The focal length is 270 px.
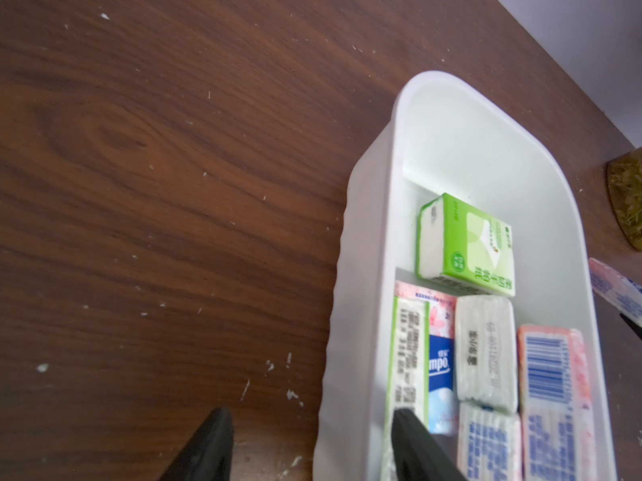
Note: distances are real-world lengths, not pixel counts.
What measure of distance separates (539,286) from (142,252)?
0.243 metres

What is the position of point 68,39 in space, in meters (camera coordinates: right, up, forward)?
(-0.119, 0.088, 0.133)

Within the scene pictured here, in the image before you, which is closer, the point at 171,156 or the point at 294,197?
the point at 171,156

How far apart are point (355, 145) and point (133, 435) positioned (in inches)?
7.75

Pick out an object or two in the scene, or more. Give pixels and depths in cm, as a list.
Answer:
- white storage box (475,137): 17.9 cm
- pink-and-white packet (626,300): 25.2 cm

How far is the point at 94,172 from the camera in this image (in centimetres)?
12.4

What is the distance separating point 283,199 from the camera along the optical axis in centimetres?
16.4

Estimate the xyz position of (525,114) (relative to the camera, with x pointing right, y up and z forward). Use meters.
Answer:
(0.244, 0.140, 0.336)

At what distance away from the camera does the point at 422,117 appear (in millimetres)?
164

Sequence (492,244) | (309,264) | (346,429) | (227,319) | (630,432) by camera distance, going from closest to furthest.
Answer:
(346,429) → (227,319) → (309,264) → (492,244) → (630,432)

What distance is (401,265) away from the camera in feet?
0.612

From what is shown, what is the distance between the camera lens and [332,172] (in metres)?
0.186

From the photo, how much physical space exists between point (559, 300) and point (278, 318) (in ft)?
0.596

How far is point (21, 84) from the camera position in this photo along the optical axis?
0.394ft

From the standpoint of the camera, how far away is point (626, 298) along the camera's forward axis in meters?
0.252

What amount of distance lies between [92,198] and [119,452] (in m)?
0.101

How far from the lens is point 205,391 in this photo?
0.121m

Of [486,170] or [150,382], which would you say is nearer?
[150,382]
